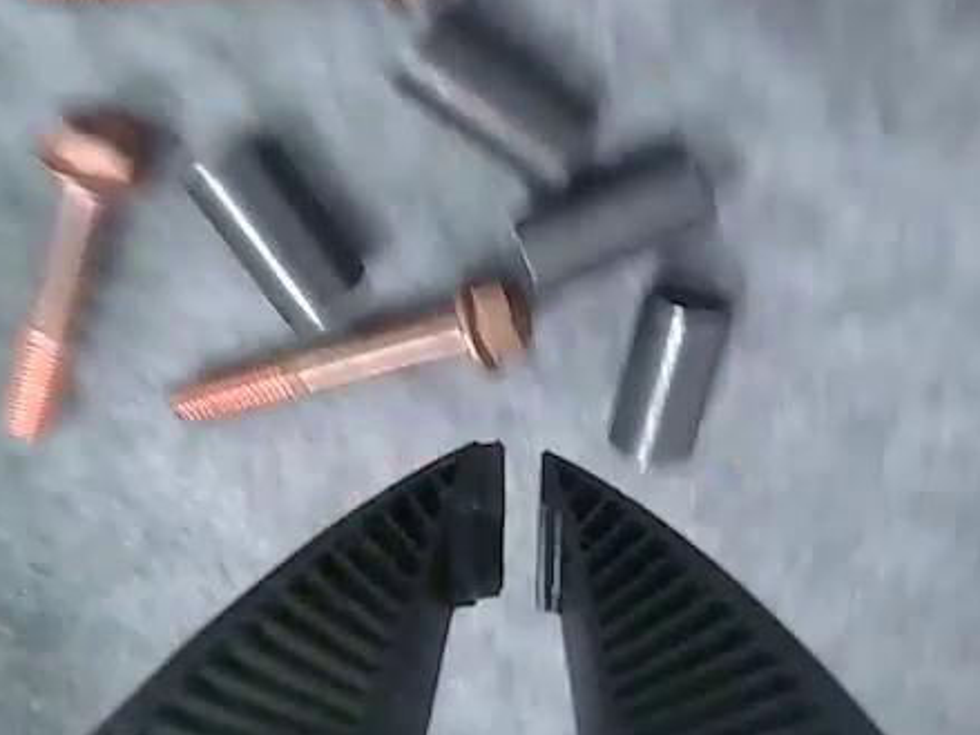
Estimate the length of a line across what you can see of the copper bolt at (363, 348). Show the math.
Actual size ≈ 6.4 cm
Opposite edges: (225, 373), (531, 318)
Size in pixels = √((531 − 225)² + (373 − 318)²) = 311 px
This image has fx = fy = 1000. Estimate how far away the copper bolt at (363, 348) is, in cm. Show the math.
Depth = focal length × actual size ÷ size in pixels = 1000 × 6.4 ÷ 311 = 20.6 cm
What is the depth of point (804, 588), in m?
0.232
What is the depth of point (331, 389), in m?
0.210
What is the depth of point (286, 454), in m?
0.217
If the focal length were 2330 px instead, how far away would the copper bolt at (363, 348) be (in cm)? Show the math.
Depth = focal length × actual size ÷ size in pixels = 2330 × 6.4 ÷ 311 = 47.9 cm
